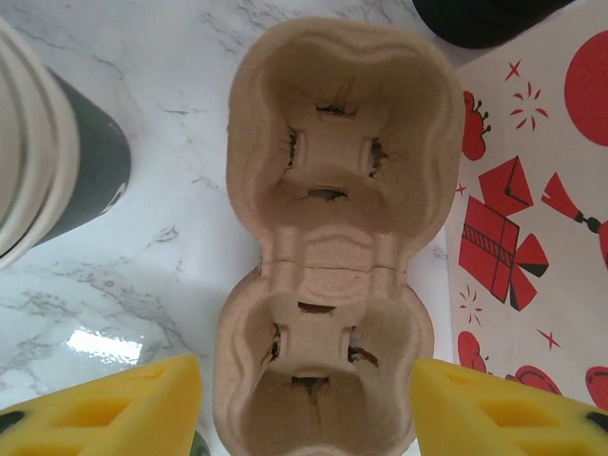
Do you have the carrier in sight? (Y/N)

Y

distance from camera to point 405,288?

17.7cm

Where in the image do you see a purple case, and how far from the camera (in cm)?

I'd need a view that shows the purple case, and this one doesn't.

